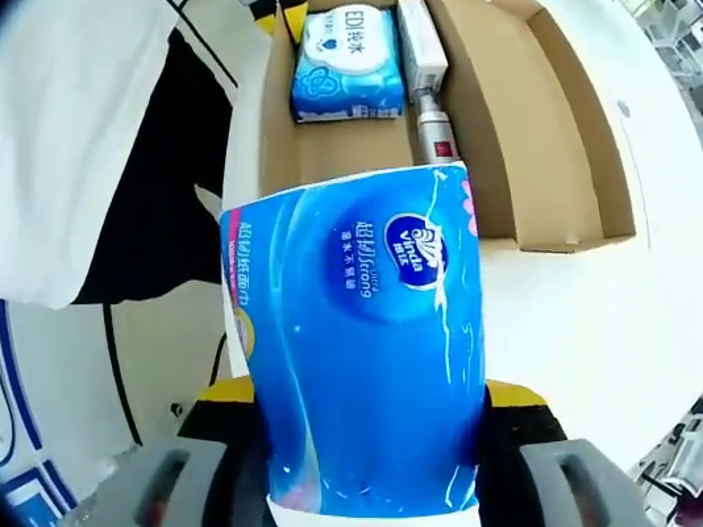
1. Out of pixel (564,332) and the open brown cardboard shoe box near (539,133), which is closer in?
the open brown cardboard shoe box near (539,133)
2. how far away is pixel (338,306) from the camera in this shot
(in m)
about 0.083 m
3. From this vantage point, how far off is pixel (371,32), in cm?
about 19.3 cm
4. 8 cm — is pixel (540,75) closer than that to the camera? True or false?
false
